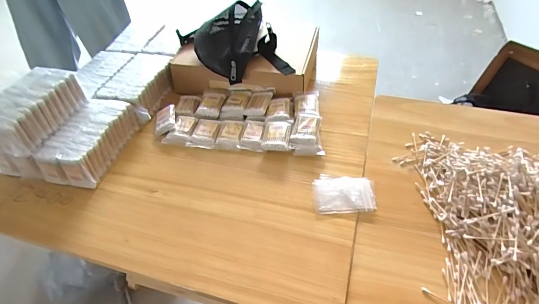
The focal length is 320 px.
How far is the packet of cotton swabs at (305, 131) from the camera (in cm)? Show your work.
Opposite edges: (307, 113), (307, 155)
True size ≈ 9.2 cm
Size in pixels = 155 - 113 = 42 px
Depth = focal length × true size / size in pixels = 320 × 9.2 / 42 = 70.1 cm
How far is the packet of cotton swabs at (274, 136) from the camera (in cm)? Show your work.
Opposite edges: (263, 136), (290, 136)
True size ≈ 6.0 cm
Size in pixels = 290 - 263 = 27 px
Depth = focal length × true size / size in pixels = 320 × 6.0 / 27 = 71.1 cm
